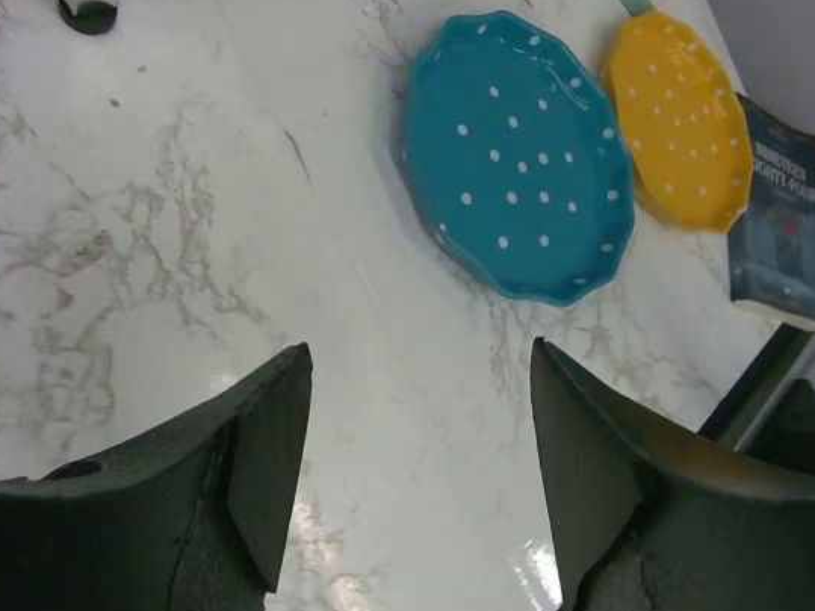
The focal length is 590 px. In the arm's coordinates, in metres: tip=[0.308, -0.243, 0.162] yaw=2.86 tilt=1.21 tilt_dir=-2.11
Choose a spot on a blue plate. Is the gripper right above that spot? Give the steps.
Blue plate: at (514, 153)
Going straight down, the gripper lands at: (236, 396)
Offset right in the picture ~ 0.166 m
Offset up in the picture ~ 0.163 m
Picture right, in the arm's axes = (cos(yaw), sin(yaw)) = (cos(2.86), sin(2.86)) = (-0.961, 0.278)
Picture up, in the arm's axes = (-sin(yaw), cos(yaw)) = (-0.278, -0.961)
Move = offset right * picture right + offset up * picture up = 0.166 * (-0.961, 0.278) + 0.163 * (-0.278, -0.961) = (-0.205, -0.110) m
Goal = tip + move = (0.308, -0.243) + (-0.205, -0.110) = (0.103, -0.353) m
Distance to move = sqrt((-0.205)**2 + (-0.110)**2) = 0.233 m
Lined up (within 0.02 m)? 0.233 >= 0.02, so no
